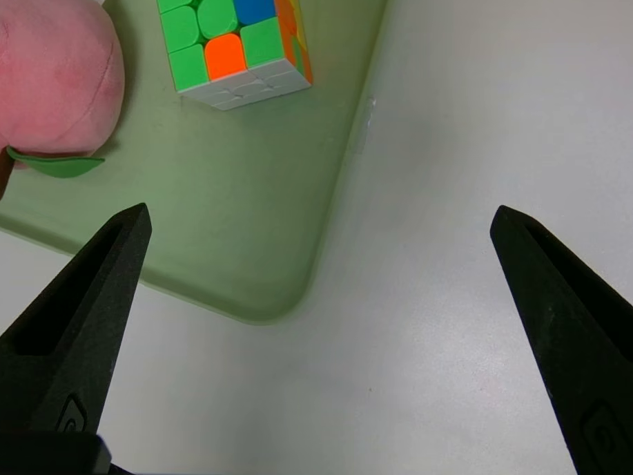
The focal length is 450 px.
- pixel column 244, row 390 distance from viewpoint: 27 centimeters
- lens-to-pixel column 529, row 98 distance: 23 centimeters
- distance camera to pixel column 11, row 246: 30 centimeters
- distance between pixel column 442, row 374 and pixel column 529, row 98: 15 centimeters
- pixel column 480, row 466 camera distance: 25 centimeters
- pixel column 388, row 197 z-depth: 25 centimeters
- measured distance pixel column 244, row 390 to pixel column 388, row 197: 15 centimeters
